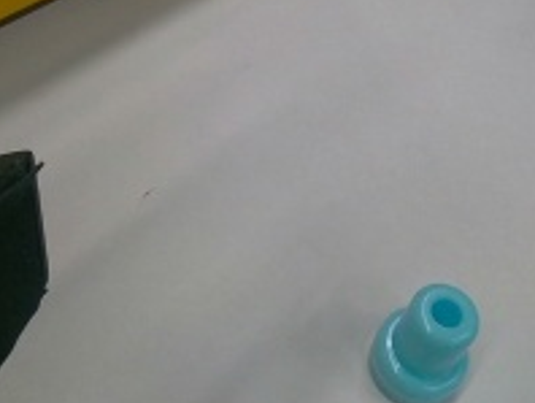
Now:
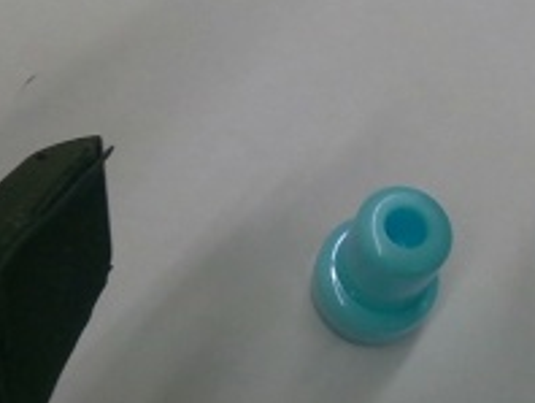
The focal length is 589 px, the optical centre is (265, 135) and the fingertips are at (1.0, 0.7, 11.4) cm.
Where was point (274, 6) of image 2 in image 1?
[334, 138]
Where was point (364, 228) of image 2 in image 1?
[415, 312]
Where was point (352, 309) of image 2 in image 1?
[403, 377]
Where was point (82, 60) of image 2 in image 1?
[186, 180]
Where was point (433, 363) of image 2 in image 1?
out of view
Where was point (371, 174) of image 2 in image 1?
[414, 273]
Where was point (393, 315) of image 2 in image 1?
[434, 383]
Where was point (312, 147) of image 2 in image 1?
[368, 251]
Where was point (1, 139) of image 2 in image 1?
[121, 245]
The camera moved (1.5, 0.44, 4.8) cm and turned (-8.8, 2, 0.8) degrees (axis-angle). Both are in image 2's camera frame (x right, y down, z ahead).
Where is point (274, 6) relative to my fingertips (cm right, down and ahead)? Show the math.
Match in image 1: (334, 138)
Lens distortion: small
Without the rotation = (334, 138) rotated by (8.8, -2, -0.8) degrees = (313, 46)
Parallax in y = 46 - 6 = 40 px
Pixels from centre = 46 - 135 = -89 px
Depth = (focal length * move down - pixels from centre * move ahead) / parallax = (589 * 0.44 - (-89) * 4.8) / 40 = (259.16 - (-427.2)) / 40 = 686.36 / 40 = 17.2 cm
Right of the camera = (x - centre x) * depth / focal length = (274 - 265) * 17.2 / 589 = 0.3 cm
Down from the camera = (y - centre y) * depth / focal length = (6 - 135) * 17.2 / 589 = -3.8 cm
From the fingertips = (right, down, depth) - fingertips = (0.3, -3.8, 17.2) - (1.0, 0.7, 11.4) = (-0.7, -4.5, 5.8) cm
Would the fingertips close on that exact spot? no
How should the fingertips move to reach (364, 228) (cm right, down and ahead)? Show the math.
Match in image 1: (415, 312)
Lens distortion: small
Without the rotation = (415, 312) rotated by (8.8, -2, -0.8) degrees = (390, 214)
Parallax in x = 390 - 364 = 26 px
Pixels from centre = 390 - 265 = 125 px
Depth = (focal length * move right - pixels from centre * move ahead) / parallax = (589 * 1.5 - 125 * 4.8) / 26 = (883.5 - 600) / 26 = 283.5 / 26 = 10.9 cm
Right of the camera = (x - centre x) * depth / focal length = (364 - 265) * 10.9 / 589 = 1.8 cm
Down from the camera = (y - centre y) * depth / focal length = (228 - 135) * 10.9 / 589 = 1.7 cm
From the fingertips = (right, down, depth) - fingertips = (1.8, 1.7, 10.9) - (1.0, 0.7, 11.4) = (0.8, 1.0, -0.5) cm
Would the fingertips close on that exact spot? yes
